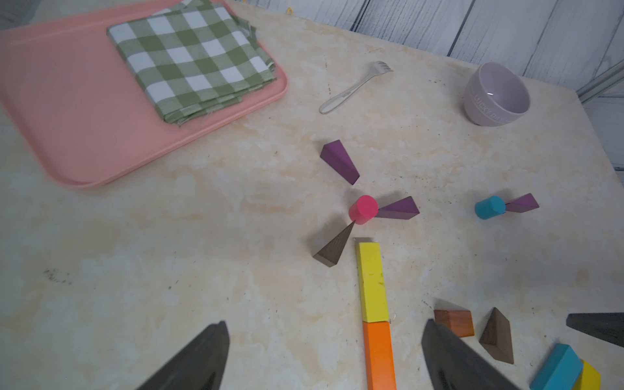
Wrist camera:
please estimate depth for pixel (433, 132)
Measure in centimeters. Somewhere near 40.2 cm.
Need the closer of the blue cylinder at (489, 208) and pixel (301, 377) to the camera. Pixel (301, 377) is nearer.
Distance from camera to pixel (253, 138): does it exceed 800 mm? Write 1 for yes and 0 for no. 0
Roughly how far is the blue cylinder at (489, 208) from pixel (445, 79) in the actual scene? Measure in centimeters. I'd say 28.4 cm.
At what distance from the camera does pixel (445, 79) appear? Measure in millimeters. Close to 464 mm.
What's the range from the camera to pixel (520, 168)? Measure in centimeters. That's 42.9 cm.
